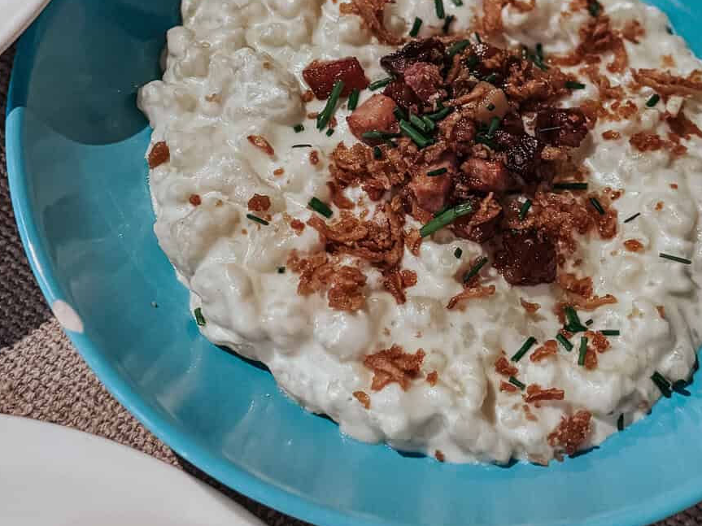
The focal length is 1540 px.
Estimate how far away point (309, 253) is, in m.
0.434
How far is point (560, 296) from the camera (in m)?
0.442
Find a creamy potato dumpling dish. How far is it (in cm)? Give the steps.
Pixel: (446, 179)
Edge pixels: (186, 2), (696, 351)
Apparent span = √((696 − 186)² + (351 − 2)²) = 618 px
Real span ≈ 18.0 cm
Distance = focal length × real span / apparent span = 1540 × 18.0 / 618 = 44.9 cm
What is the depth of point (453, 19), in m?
0.481
